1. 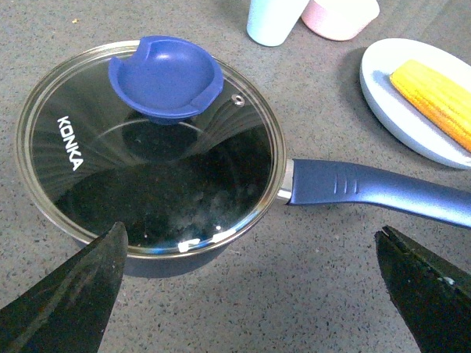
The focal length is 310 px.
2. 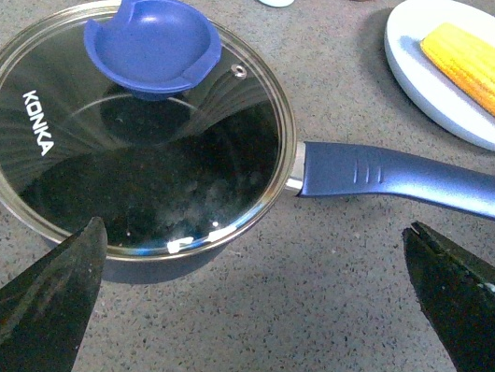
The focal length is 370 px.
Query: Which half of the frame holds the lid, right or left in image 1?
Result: left
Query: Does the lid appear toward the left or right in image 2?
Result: left
